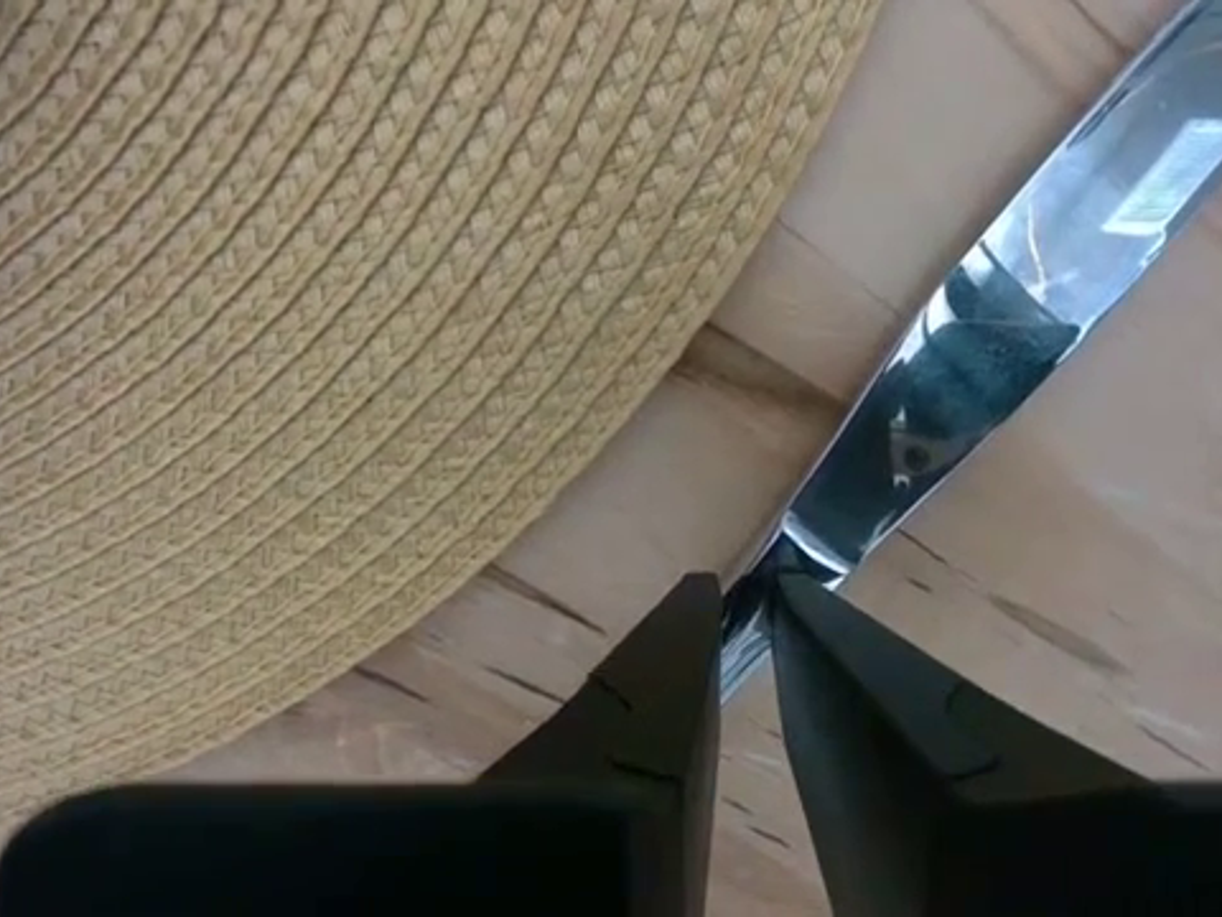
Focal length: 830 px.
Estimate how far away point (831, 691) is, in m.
0.080
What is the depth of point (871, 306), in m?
0.105
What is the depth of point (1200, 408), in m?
0.110
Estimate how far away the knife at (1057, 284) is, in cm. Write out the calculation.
Physical span ≈ 1.9 cm
Edge pixels: (989, 224), (1098, 320)
Span in pixels = √((1098 - 989)² + (320 - 224)²) = 145 px
Depth = focal length × physical span / span in pixels = 830 × 1.9 / 145 = 10.9 cm
